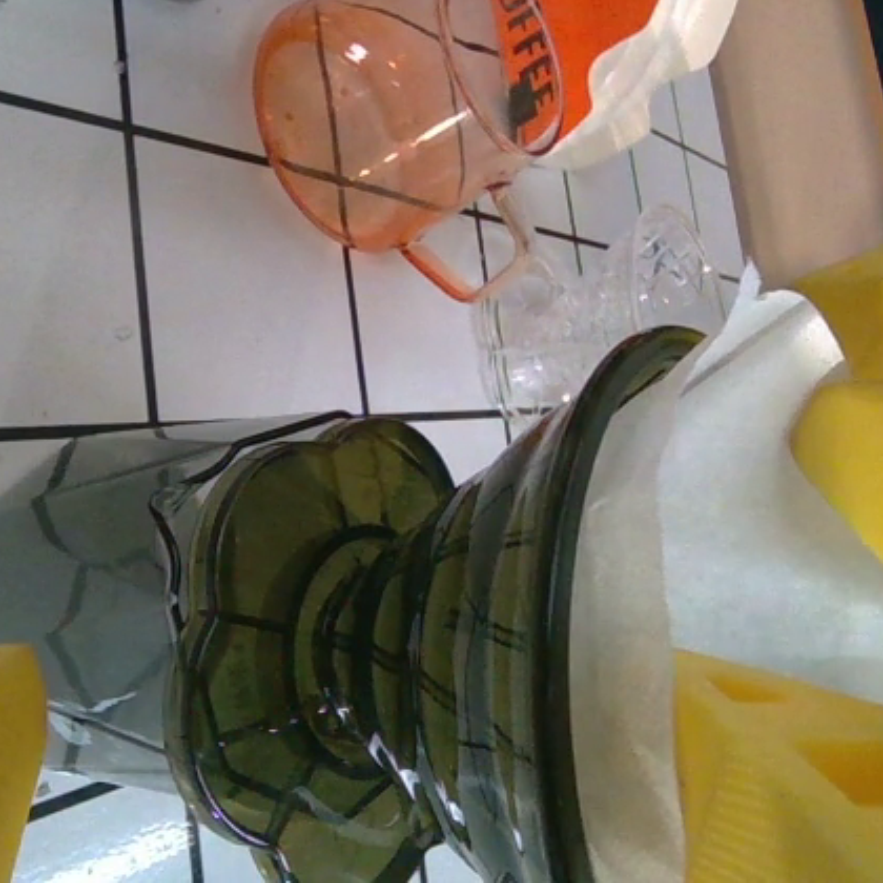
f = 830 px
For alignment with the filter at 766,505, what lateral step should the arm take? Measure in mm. Probably 67 mm to the right.
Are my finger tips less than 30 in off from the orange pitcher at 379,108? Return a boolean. true
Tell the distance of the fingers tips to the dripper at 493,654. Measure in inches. Looks like 0.8 in.
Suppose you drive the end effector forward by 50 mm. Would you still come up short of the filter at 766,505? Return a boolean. false
